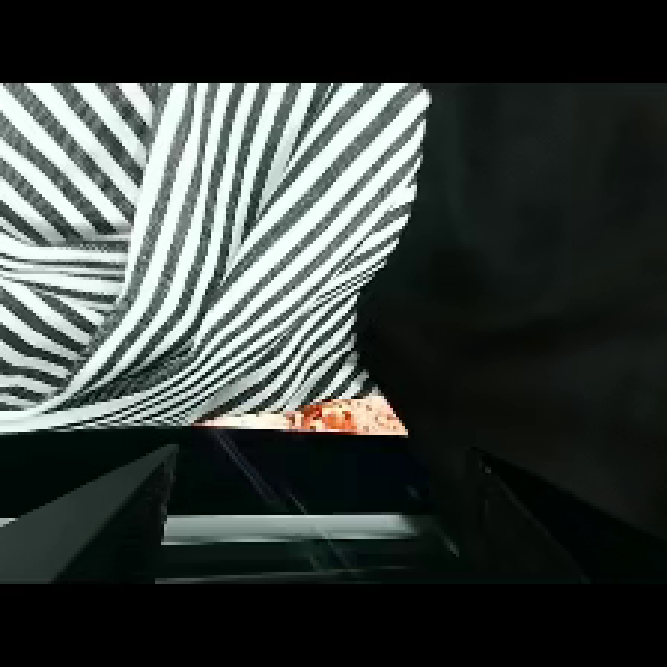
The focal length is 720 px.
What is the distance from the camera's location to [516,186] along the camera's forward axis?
23.2cm

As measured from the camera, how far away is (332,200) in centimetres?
18.8

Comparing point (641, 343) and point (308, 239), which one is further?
point (641, 343)

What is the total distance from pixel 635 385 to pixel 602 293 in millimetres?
55

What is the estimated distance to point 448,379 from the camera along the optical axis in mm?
268

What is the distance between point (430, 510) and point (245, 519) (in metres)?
0.09

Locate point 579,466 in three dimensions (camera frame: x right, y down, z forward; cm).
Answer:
(11.9, 5.3, 31.7)

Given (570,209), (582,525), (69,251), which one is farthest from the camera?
(570,209)

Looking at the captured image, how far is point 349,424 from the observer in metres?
0.29

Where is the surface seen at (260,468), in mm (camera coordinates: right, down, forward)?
(-19, 48, 278)

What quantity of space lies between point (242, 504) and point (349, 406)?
2.24 inches

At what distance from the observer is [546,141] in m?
0.23

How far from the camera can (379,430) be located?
0.30 m

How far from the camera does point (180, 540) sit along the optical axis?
0.27 metres

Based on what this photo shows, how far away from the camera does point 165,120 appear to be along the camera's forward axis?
0.18 metres

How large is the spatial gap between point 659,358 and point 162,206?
238 millimetres

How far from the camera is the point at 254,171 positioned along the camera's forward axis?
0.20 m

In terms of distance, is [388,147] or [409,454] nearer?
[388,147]

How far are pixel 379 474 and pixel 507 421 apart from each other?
0.06 m

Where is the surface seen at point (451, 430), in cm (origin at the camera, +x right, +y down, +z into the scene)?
(5.4, 3.2, 27.6)

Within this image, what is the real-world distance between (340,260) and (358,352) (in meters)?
0.06

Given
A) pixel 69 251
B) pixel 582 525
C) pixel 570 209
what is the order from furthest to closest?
pixel 570 209 > pixel 69 251 > pixel 582 525

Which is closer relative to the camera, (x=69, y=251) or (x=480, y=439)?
(x=69, y=251)
